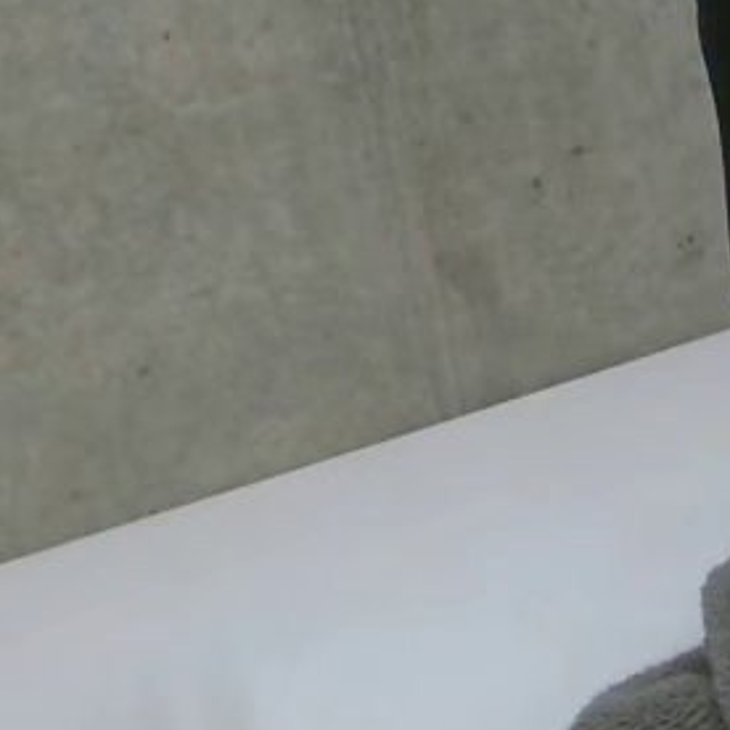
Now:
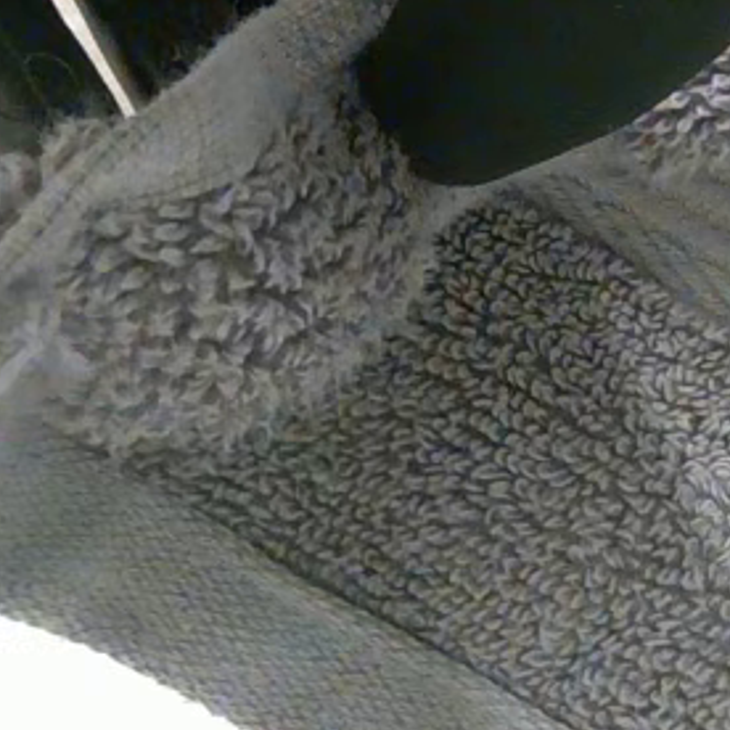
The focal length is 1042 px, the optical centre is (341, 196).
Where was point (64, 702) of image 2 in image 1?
out of view
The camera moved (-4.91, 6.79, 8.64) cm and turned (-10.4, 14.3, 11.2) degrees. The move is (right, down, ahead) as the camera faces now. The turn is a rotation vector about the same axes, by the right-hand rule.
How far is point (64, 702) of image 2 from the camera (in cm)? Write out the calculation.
Match in image 1: out of view, so can't triangulate
Estimated depth ≈ 33.9 cm
